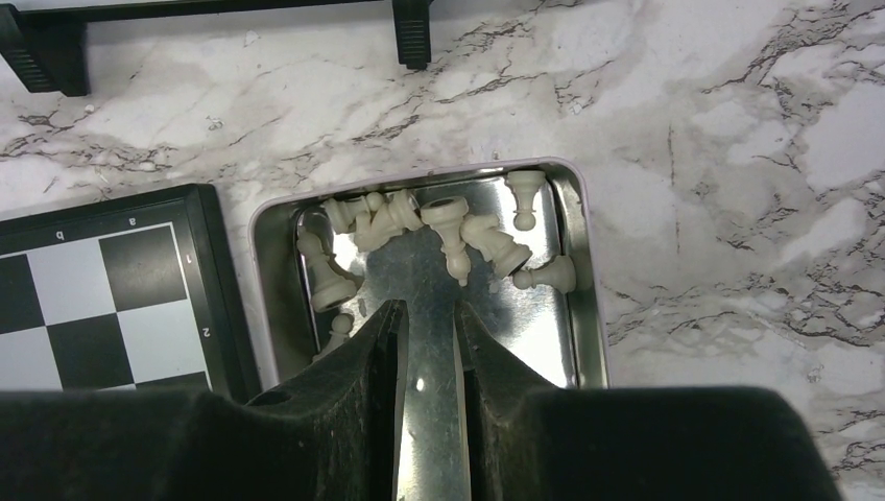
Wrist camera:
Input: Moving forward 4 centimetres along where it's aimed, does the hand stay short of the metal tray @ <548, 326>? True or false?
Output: false
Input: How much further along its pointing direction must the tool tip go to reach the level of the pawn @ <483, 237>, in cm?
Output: about 4.4 centimetres
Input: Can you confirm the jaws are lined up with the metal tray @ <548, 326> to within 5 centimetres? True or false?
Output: false
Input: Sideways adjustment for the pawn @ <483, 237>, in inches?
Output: right by 0.8 inches
